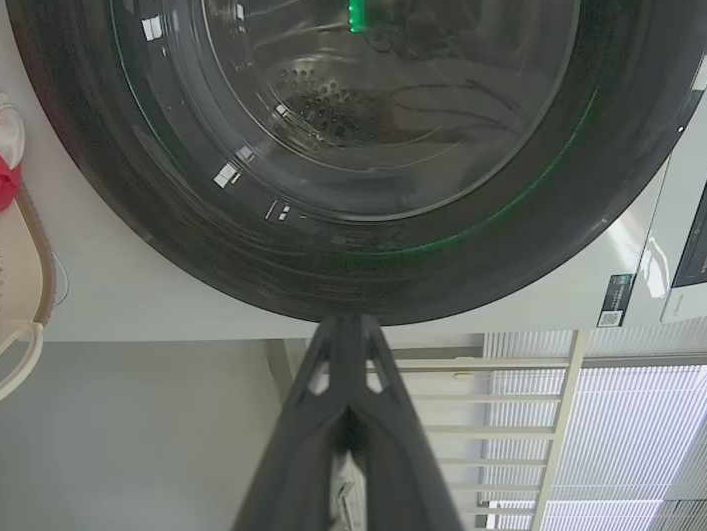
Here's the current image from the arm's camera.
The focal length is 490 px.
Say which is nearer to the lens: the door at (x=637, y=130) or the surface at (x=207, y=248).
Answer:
The door at (x=637, y=130).
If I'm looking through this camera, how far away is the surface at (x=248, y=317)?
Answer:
51.4 centimetres.
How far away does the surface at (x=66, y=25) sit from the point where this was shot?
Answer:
32.2 centimetres.
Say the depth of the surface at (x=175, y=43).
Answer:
37.6 centimetres.
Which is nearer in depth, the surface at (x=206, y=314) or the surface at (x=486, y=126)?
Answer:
The surface at (x=486, y=126).
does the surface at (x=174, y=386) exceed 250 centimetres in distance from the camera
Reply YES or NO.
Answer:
NO.
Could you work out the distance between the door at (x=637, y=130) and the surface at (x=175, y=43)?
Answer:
35.1 centimetres.
